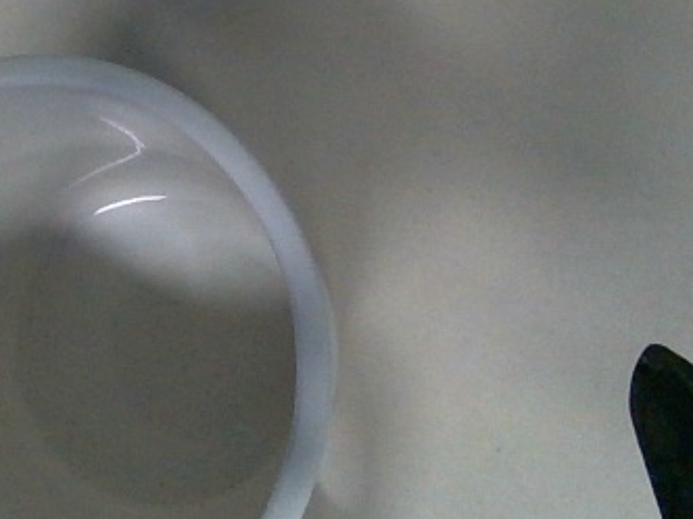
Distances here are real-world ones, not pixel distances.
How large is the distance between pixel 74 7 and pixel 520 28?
0.12 m

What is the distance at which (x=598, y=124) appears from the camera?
0.20m

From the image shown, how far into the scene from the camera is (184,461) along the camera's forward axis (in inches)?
7.71

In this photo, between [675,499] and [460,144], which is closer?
[675,499]

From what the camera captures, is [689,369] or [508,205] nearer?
[689,369]

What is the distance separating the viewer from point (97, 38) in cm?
21.3

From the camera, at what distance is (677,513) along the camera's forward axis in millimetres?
101

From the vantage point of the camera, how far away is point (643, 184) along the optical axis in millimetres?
202

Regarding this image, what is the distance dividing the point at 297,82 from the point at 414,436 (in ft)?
0.29

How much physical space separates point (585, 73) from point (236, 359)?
0.353 feet

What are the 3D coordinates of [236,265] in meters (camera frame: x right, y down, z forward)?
(-0.027, 0.001, 0.203)

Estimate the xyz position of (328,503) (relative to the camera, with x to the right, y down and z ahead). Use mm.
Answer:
(-5, 55, 195)

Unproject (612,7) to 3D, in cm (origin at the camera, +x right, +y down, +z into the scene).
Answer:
(6.4, -6.1, 20.7)

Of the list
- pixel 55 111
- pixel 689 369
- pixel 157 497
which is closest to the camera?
pixel 689 369

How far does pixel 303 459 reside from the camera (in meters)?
0.11

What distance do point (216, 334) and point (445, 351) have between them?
54 mm

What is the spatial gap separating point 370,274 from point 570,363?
0.05 meters

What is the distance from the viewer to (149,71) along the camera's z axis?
0.21 m

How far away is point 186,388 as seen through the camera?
19.9cm

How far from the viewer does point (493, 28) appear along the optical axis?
20.8 cm

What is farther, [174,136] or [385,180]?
[385,180]

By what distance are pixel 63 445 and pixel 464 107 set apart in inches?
4.98

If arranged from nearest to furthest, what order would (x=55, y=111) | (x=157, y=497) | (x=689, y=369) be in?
1. (x=689, y=369)
2. (x=55, y=111)
3. (x=157, y=497)
